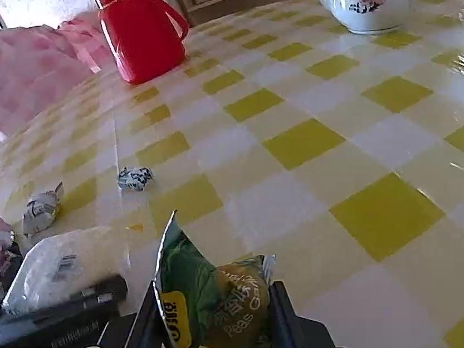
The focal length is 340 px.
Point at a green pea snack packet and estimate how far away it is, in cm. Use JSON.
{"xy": [209, 305], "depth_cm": 10.4}
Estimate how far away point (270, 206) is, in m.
0.24
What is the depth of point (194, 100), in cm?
44.0
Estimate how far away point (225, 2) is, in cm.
113.0
